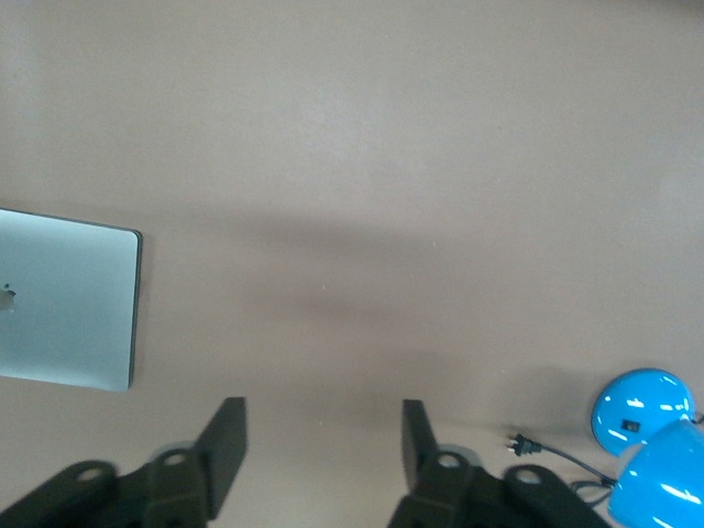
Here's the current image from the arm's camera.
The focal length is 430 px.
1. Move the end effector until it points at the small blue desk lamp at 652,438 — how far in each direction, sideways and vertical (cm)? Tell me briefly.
27.2cm right and 11.4cm down, then it's aligned.
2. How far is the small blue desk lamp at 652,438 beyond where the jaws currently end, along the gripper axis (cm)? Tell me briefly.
Close to 18.9cm.
